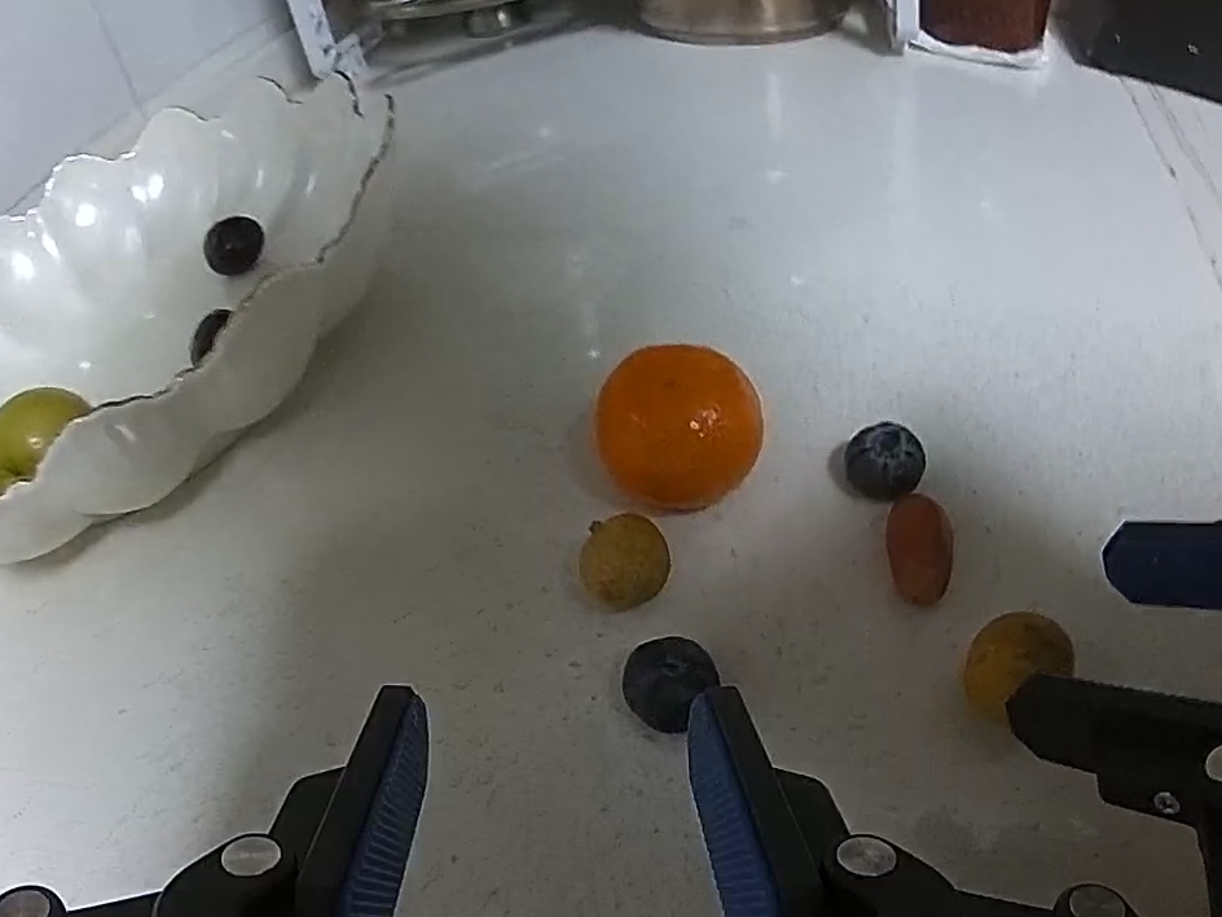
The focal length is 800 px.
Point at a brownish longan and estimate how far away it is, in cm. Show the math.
Pixel: (625, 561)
Opposite edges: (578, 578), (668, 546)
Apparent size = √((668 - 578)² + (578 - 546)²) = 96 px
Physical size ≈ 2.3 cm
Depth = focal length × physical size / apparent size = 800 × 2.3 / 96 = 19.2 cm
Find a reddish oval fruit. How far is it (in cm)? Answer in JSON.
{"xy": [919, 548], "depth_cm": 18.0}
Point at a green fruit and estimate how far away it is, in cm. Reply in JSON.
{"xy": [30, 431], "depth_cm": 22.4}
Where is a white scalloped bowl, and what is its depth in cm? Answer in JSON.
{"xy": [256, 351], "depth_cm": 21.7}
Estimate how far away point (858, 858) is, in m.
0.074
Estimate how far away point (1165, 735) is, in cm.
9.2
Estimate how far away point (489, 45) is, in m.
0.508
